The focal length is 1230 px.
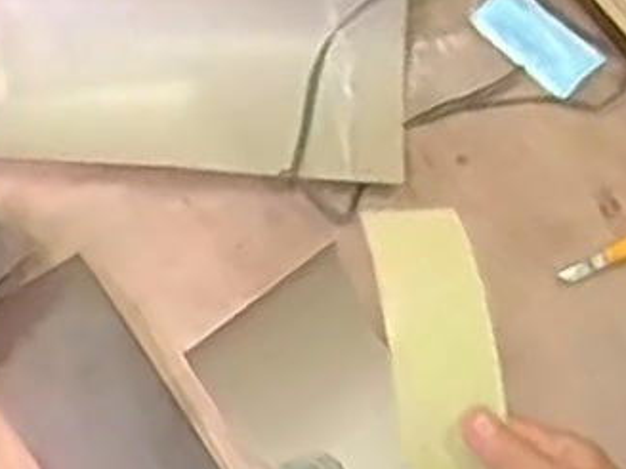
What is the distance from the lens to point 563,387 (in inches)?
62.23

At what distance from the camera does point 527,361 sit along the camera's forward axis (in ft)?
5.24

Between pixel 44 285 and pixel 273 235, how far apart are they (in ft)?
1.02

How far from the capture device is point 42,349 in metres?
1.59

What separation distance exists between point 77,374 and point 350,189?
1.422ft

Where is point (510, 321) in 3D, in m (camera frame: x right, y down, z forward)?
(0.257, 0.114, 1.604)

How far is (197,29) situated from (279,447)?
0.60 metres

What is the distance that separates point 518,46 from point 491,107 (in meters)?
0.11

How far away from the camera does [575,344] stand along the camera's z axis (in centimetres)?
160.0

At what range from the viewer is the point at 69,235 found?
64.20 inches

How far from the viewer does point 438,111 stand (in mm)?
1699

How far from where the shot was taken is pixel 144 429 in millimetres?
1561

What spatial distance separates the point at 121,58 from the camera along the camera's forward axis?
1688mm

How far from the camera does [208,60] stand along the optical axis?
1681mm

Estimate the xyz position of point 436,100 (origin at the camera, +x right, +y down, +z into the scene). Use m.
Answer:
(0.173, -0.187, 1.754)

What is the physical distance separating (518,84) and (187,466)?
69.0cm

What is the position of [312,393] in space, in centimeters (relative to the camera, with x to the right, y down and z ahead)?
(-0.1, 18.1, 138.6)

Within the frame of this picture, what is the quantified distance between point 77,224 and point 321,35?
1.386ft
